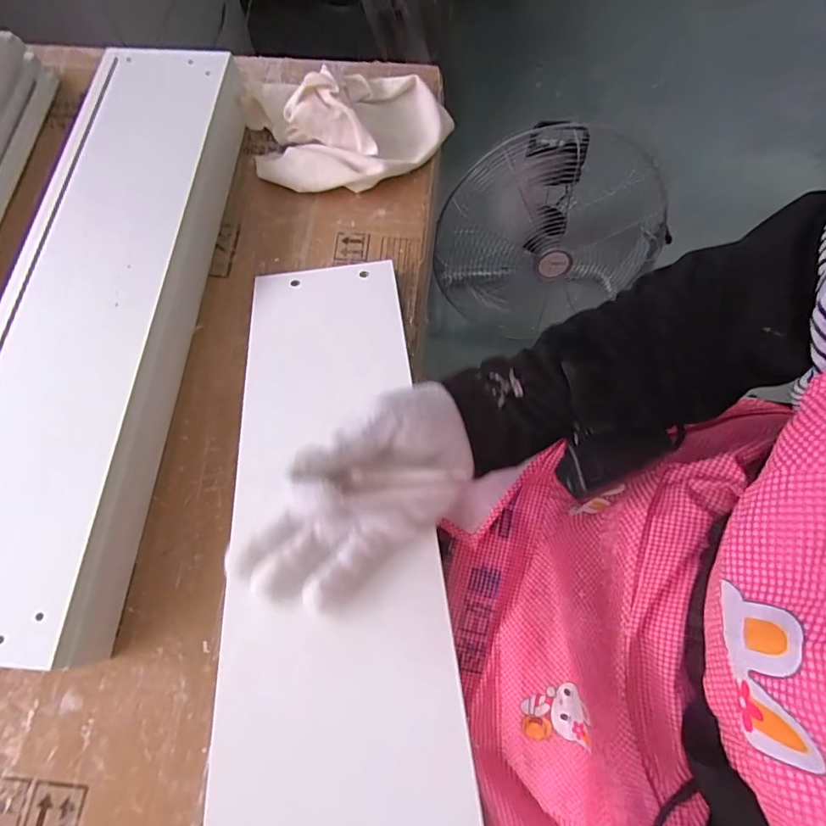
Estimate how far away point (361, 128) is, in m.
0.51
